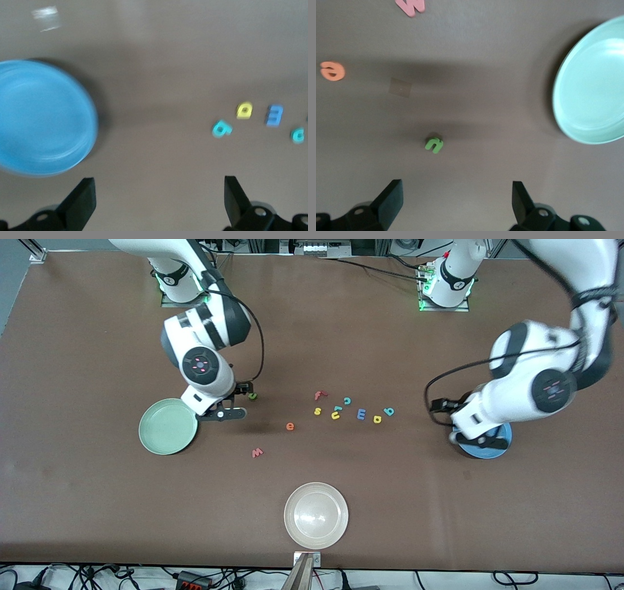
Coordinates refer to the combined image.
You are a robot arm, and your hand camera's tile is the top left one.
Input: Ignoring left-right and up-down, how far ahead of the fingers along the tool axis is the blue plate at (x=40, y=119)? No need to be exact.
Output: 0.20 metres
Input: What would it take, sideways and vertically, for the arm to point at the blue plate at (x=40, y=119)? No need to be exact.
Output: left by 0.22 metres and up by 0.01 metres
